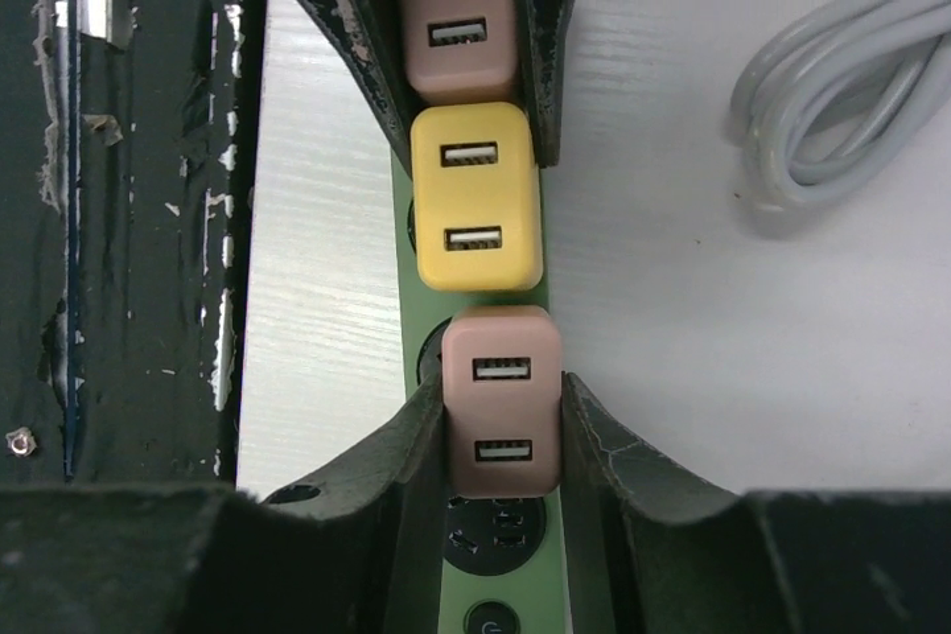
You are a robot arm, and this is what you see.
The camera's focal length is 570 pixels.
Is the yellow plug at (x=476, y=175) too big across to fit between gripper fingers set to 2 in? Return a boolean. False
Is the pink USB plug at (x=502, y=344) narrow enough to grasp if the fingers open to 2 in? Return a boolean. True
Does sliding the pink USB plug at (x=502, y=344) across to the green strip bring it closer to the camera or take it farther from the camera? farther
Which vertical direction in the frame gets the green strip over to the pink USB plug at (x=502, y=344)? up
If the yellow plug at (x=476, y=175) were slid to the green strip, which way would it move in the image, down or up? down
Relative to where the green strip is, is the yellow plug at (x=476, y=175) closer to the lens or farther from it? closer
